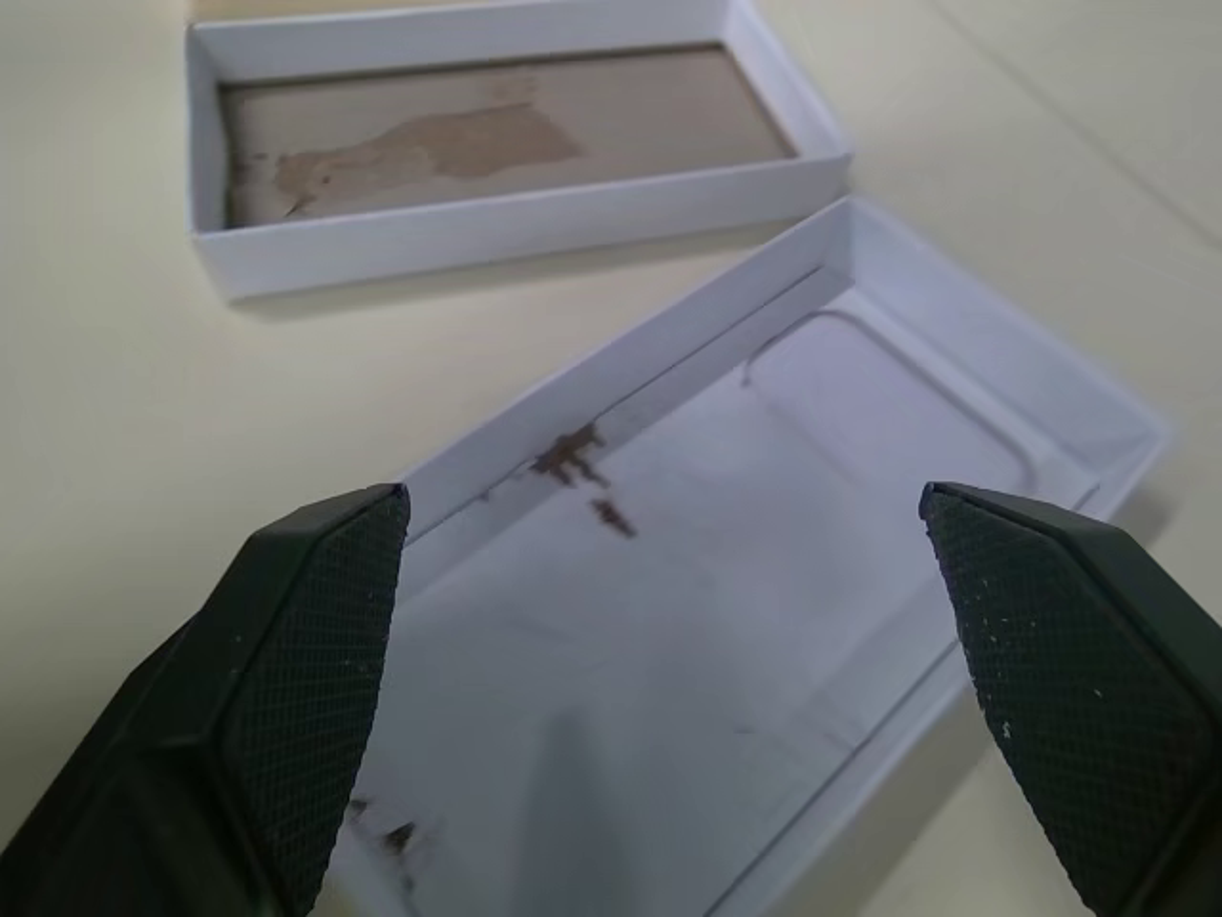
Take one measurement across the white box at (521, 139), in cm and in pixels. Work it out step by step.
Actual span: about 20.7 cm
Opposite edges: (189, 162), (831, 118)
Apparent span = sqrt((831 - 189)^2 + (162 - 118)^2) = 644 px
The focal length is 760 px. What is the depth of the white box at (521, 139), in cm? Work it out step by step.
Distance from the camera = focal length * actual span / apparent span = 760 * 20.7 / 644 = 24.4 cm
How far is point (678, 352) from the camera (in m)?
0.216
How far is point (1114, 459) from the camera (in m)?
0.201
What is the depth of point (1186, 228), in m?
0.280
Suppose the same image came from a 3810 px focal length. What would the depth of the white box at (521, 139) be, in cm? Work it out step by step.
Distance from the camera = focal length * actual span / apparent span = 3810 * 20.7 / 644 = 122.5 cm
